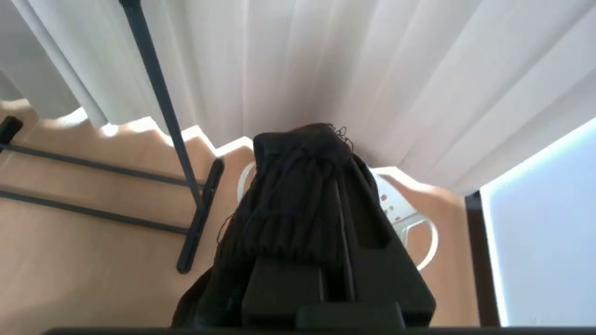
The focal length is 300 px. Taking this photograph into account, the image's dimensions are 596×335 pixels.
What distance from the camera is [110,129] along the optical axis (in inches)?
45.64

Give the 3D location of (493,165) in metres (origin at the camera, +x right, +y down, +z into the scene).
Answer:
(0.652, -0.009, 1.000)

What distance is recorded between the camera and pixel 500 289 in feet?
3.117

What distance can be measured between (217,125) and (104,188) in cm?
44.7

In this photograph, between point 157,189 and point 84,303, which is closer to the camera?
point 84,303

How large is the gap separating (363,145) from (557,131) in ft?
1.741

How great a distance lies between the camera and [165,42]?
829mm

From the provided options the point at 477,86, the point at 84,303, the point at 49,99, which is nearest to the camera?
the point at 477,86

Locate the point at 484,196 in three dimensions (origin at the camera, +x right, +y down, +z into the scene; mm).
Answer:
(701, 108, 1123)

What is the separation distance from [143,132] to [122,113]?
0.115 meters

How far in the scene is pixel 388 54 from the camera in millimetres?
712

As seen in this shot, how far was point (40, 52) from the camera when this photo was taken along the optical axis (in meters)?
0.910

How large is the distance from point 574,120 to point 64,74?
1.421 metres

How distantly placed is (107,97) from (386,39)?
35.22 inches

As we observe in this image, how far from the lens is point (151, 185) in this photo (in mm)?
1072

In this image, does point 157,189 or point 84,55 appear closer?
point 84,55

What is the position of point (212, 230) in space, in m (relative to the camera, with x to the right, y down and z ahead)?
(-0.280, 0.210, 1.020)

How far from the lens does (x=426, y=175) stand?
1132mm

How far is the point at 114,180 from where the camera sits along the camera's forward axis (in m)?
1.060

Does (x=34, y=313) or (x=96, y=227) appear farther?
(x=96, y=227)

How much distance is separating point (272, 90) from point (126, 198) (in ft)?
2.060

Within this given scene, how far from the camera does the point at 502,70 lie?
2.265 feet

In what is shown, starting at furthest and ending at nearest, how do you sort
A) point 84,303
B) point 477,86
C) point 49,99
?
point 49,99, point 84,303, point 477,86
